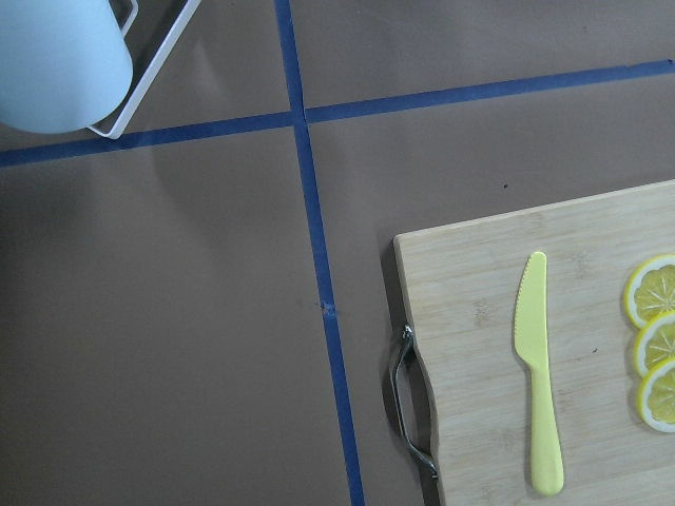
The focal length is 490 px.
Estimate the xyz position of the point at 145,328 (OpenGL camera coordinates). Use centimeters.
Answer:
(-13.1, -4.9, -33.2)

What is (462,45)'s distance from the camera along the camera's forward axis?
0.333 metres

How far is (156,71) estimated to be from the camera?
0.320 metres

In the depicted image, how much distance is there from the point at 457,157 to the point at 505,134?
3.8cm

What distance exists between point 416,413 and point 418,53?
25.1 cm

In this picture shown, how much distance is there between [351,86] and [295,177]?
7.1 cm

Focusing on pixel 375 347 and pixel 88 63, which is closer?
pixel 88 63

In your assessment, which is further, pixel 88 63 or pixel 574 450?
pixel 574 450

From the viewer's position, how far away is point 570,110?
34.2cm

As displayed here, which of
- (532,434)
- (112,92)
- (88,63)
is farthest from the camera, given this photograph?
(532,434)

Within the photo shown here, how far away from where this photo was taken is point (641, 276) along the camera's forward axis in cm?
33.8

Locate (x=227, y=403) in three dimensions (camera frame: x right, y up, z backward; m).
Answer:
(-0.077, -0.102, -0.341)

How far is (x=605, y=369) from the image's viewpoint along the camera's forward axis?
1.126 feet

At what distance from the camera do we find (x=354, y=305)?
0.343m

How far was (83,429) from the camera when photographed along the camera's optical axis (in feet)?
1.095

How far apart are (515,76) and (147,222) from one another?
0.269 metres

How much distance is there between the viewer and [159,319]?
33.3 cm

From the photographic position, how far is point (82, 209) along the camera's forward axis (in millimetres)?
323

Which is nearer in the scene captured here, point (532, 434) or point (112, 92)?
point (112, 92)

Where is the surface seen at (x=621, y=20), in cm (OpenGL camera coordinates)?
(19.7, 16.4, -33.9)

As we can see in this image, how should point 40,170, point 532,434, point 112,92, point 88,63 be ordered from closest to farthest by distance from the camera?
1. point 88,63
2. point 112,92
3. point 40,170
4. point 532,434

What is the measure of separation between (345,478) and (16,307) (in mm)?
254
